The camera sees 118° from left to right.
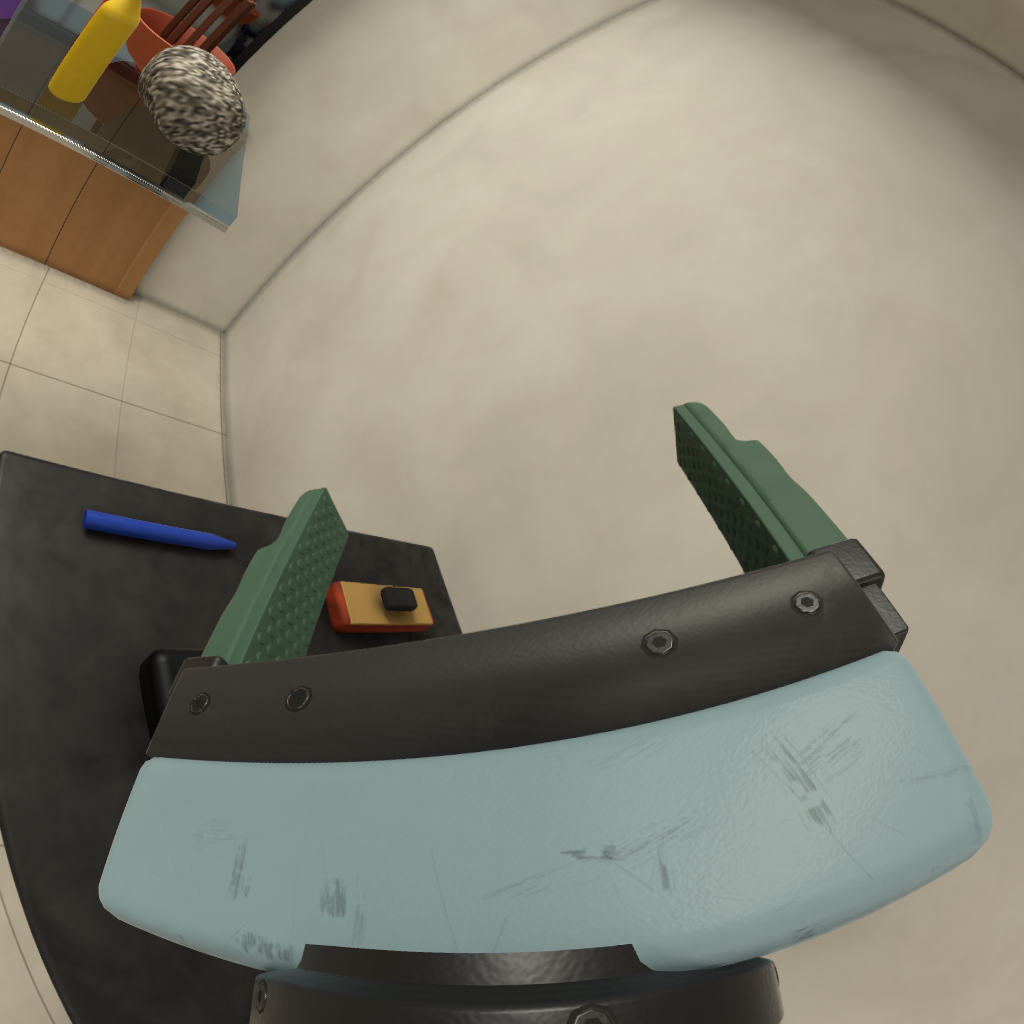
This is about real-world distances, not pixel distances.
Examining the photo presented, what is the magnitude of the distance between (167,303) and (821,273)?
2323 millimetres

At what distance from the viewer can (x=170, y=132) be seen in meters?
0.444

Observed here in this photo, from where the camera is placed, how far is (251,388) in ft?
5.523

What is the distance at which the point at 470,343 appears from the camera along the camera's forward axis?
1.169 metres

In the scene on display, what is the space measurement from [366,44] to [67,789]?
1974 mm

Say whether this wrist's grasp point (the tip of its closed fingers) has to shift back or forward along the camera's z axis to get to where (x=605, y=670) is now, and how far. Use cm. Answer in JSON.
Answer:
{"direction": "back", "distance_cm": 9.5}

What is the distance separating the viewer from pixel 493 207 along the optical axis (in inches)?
48.59

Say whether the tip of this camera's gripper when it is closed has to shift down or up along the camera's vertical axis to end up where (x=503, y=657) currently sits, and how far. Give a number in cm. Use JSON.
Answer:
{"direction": "down", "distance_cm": 3.1}

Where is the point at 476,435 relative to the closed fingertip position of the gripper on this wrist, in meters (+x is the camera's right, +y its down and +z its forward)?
(-0.076, -0.160, 0.955)

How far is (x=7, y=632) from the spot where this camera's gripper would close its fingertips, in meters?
0.368

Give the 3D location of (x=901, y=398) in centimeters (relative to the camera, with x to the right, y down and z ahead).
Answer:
(69.4, -20.2, 67.9)

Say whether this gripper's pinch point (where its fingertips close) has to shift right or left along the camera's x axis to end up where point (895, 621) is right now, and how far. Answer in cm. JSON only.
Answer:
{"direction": "right", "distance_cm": 6.6}

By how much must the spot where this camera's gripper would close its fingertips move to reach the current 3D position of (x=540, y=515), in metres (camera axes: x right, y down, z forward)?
(0.061, 0.019, 0.841)

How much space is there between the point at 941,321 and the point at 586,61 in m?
1.428

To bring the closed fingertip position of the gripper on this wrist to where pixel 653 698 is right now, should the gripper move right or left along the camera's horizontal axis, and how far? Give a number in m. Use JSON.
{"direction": "right", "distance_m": 0.020}

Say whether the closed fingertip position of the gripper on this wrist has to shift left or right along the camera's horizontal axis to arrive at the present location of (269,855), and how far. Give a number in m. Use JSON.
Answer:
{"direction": "left", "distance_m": 0.024}

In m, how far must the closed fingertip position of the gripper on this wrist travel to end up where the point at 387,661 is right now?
0.093

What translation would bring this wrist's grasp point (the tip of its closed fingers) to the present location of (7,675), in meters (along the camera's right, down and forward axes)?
(-0.340, 0.123, 0.047)

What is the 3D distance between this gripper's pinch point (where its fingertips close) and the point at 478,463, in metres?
0.946

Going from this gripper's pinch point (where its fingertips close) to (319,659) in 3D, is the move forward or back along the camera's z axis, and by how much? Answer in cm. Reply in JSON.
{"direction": "back", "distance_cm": 8.3}
